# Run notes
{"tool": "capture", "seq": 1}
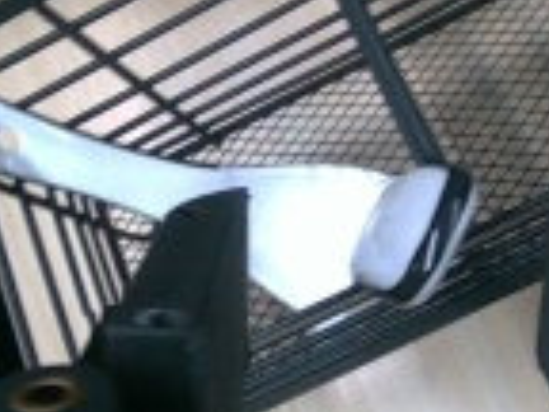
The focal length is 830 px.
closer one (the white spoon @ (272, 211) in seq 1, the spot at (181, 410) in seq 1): spot at (181, 410) in seq 1
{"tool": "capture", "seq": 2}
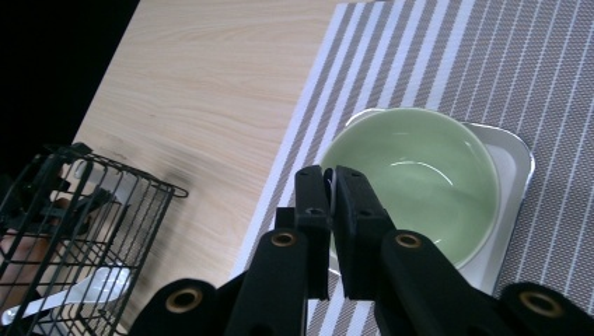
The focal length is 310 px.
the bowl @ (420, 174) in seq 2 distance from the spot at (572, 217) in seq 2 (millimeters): 101
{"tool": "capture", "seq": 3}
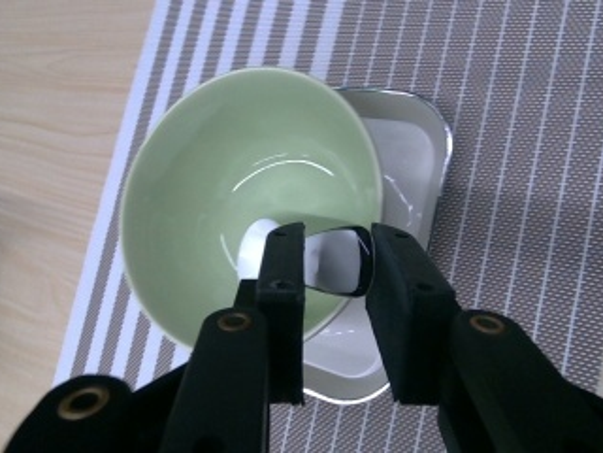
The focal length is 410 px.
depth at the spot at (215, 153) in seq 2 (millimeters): 398
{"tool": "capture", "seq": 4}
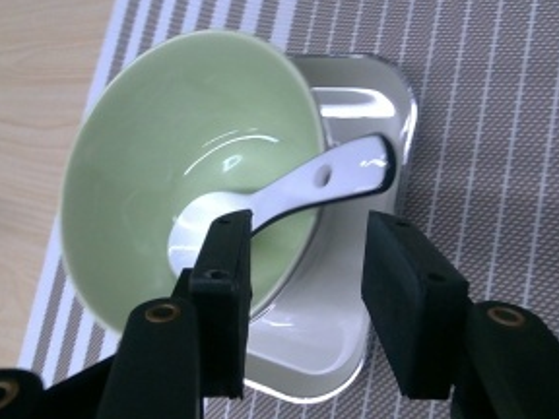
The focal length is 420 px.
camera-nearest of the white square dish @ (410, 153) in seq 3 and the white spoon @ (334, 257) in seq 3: white spoon
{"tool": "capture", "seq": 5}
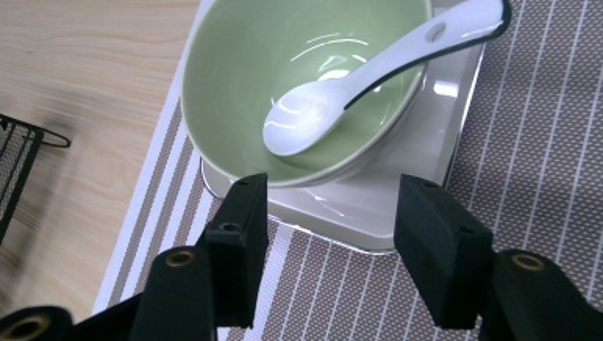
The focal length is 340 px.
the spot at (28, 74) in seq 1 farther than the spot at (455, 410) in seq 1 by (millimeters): 71
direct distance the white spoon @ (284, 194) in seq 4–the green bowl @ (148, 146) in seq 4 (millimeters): 93
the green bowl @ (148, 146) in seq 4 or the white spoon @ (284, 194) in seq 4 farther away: green bowl
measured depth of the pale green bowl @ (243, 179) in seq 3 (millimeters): 222
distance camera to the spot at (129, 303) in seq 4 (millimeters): 173
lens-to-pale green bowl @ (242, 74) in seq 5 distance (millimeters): 195
